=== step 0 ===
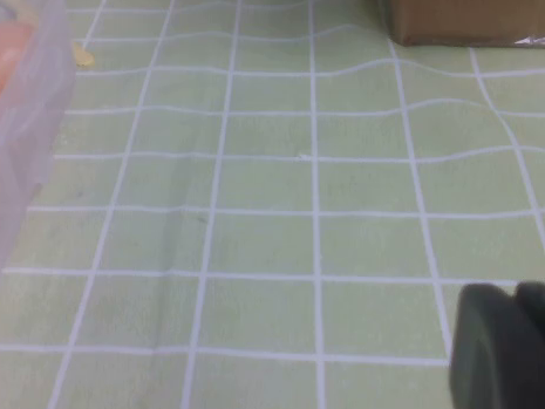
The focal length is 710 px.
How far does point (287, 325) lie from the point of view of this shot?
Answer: 10.8 inches.
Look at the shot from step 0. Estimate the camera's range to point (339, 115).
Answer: 14.6 inches.
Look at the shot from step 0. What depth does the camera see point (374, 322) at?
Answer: 10.8 inches.
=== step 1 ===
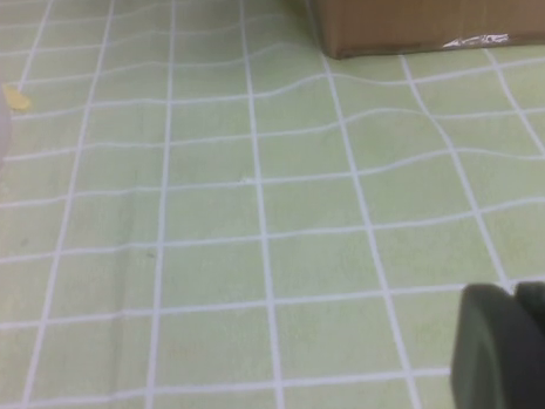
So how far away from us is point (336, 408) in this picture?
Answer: 9.9 inches.
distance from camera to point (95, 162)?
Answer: 14.4 inches.
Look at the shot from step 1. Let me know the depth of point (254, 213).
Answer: 12.9 inches.
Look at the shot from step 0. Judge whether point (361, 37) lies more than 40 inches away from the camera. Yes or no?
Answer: No.
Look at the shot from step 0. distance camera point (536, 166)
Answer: 13.3 inches.
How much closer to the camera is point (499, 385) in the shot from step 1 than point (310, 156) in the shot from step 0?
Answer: 10.4 inches.
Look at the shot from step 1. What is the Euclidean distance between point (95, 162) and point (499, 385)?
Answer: 12.2 inches.
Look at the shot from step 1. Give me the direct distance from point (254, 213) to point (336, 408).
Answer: 4.2 inches.
